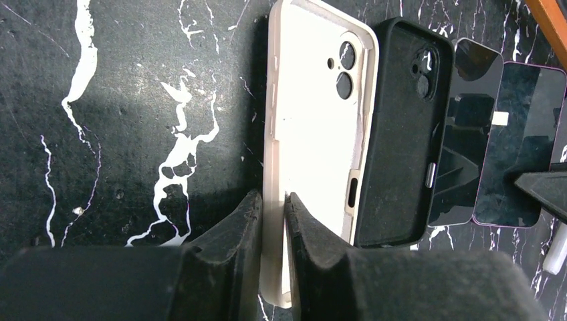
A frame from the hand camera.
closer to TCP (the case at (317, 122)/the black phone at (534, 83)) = case
